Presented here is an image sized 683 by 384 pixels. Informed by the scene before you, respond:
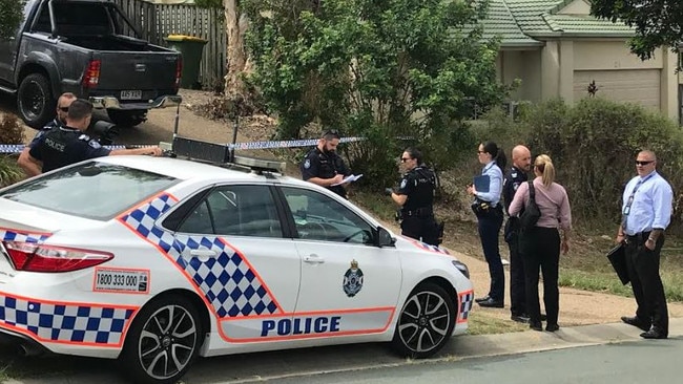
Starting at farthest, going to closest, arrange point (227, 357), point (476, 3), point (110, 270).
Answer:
point (476, 3) > point (227, 357) > point (110, 270)

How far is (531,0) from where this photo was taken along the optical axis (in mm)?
25891

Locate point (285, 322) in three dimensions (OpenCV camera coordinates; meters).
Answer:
(-0.39, 0.91, 6.75)

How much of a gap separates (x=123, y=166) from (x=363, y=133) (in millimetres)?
8197

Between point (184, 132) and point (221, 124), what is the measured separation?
3.94ft

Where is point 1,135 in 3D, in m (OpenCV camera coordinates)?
(-4.52, -0.75, 12.84)

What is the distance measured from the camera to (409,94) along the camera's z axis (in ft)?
50.2

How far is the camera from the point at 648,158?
9.23 m

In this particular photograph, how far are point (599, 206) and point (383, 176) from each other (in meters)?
4.65

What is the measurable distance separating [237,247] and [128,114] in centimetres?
1002

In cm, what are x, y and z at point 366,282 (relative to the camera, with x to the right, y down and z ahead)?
(18, 68, 720)

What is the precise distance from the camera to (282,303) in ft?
21.9

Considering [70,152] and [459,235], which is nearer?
[70,152]

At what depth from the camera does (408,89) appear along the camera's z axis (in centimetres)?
1527

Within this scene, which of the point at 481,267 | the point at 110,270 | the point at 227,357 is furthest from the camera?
the point at 481,267

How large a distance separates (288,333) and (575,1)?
20.5 m

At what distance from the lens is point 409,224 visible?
9539 millimetres

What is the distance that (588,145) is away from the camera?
1719 cm

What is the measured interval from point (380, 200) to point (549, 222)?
640cm

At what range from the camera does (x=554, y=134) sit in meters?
17.2

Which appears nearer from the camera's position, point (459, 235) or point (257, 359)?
point (257, 359)

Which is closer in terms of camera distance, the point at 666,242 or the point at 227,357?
the point at 227,357

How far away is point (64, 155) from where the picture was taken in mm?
7500
